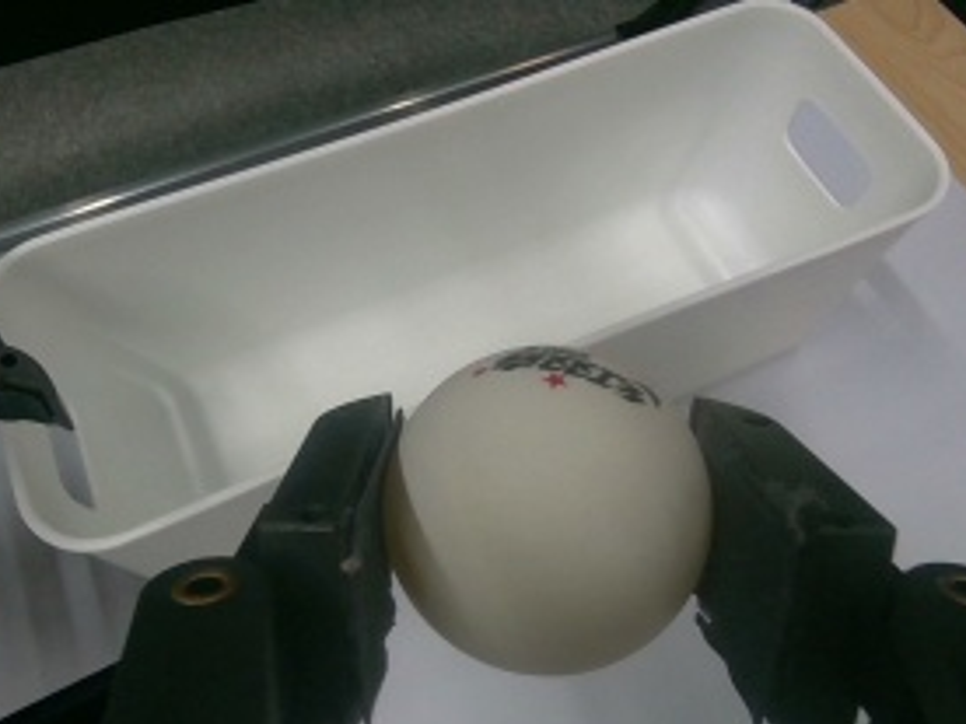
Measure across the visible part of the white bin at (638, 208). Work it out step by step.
Actual size ~ 27.3 cm
Opposite edges: (4, 439), (923, 129)
Apparent size = sqrt((923 - 4)**2 + (439 - 129)**2) = 970 px
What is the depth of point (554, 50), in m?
1.28
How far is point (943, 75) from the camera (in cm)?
39.7
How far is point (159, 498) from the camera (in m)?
0.26
